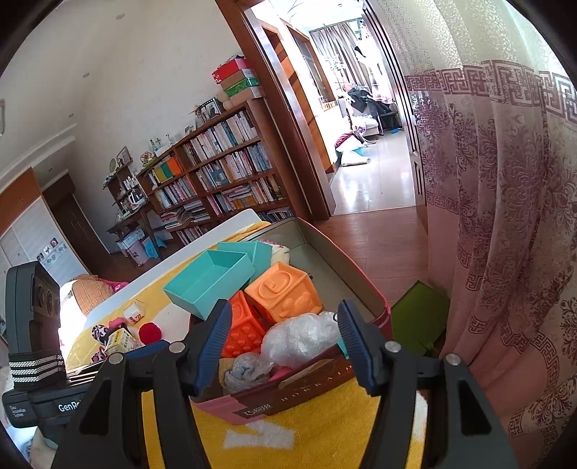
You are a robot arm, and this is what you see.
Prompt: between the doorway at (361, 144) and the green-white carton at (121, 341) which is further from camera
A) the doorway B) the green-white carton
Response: A

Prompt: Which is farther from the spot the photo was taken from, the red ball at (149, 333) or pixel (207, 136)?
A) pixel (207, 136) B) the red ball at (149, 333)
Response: A

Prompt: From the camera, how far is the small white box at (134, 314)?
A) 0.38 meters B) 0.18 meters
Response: A

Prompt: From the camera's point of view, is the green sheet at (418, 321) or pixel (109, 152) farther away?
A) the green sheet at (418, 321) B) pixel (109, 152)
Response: B

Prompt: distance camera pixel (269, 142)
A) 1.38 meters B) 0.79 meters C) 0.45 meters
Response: A

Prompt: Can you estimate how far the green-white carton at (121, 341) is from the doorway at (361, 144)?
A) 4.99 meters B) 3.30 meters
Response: B

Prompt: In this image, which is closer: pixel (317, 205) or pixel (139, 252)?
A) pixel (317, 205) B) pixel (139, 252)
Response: A

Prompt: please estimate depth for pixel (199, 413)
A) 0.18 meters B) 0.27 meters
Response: A

